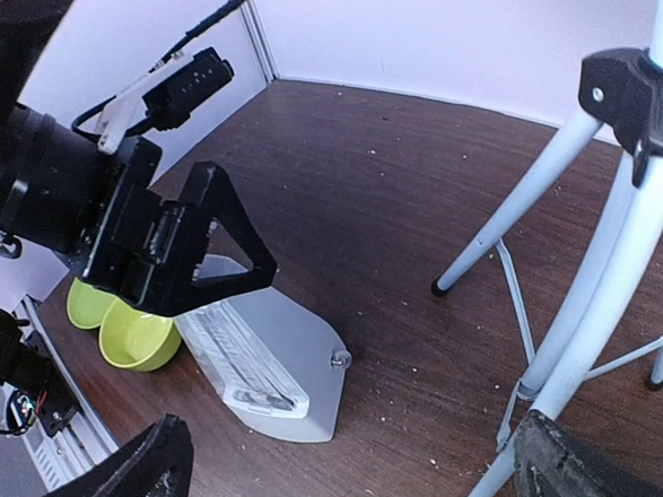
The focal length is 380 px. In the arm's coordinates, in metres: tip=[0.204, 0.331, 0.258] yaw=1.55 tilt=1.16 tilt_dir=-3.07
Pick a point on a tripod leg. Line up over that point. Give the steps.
Tripod leg: pixel (579, 130)
Spot straight below the gripper: (411, 494)
Offset right in the picture ≈ 0.098 m
Offset up in the picture ≈ 0.096 m
Picture right, in the arm's axes = (cos(yaw), sin(yaw)) = (cos(1.55), sin(1.55)) = (0.021, 1.000)
Picture up, in the arm's axes = (-sin(yaw), cos(yaw)) = (-1.000, 0.021)
Move = offset right × picture right + offset up × picture up = 0.098 × (0.021, 1.000) + 0.096 × (-1.000, 0.021) = (-0.094, 0.100) m
Goal = tip + move = (0.204, 0.331) + (-0.094, 0.100) = (0.110, 0.431) m
Length of the move = √((-0.094)² + 0.100²) = 0.137 m
Already lined up (within 0.02 m)? 0.137 ≥ 0.02, so no
